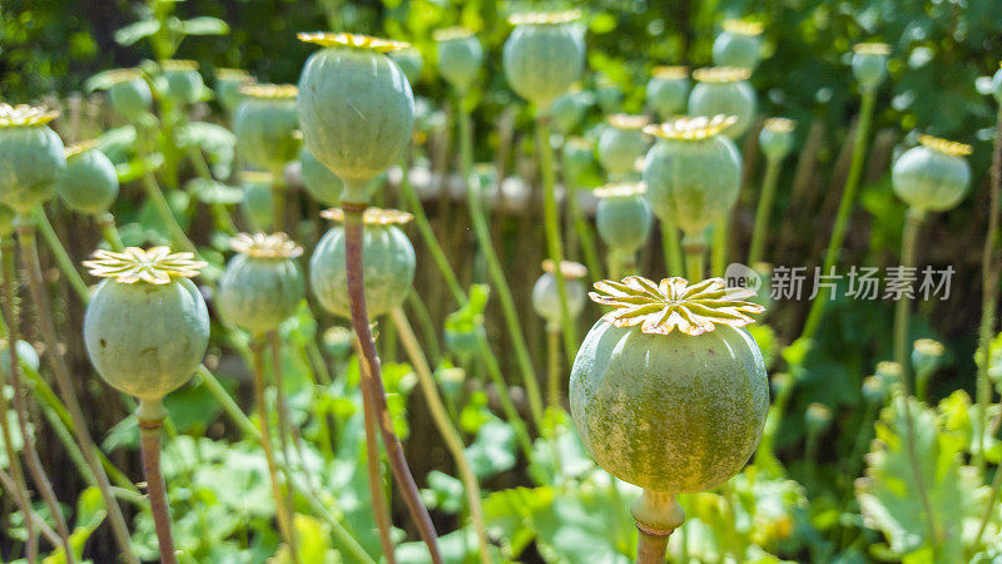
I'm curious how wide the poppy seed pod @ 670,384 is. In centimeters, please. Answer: 4.6 centimeters.
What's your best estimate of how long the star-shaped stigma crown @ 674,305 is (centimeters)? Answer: 4.2 centimeters.
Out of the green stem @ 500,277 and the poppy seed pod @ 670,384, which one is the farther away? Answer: The green stem.
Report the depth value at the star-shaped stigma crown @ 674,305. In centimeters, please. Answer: 28.5 centimeters.
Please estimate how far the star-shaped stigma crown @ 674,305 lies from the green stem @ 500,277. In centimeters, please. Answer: 42.0 centimeters.
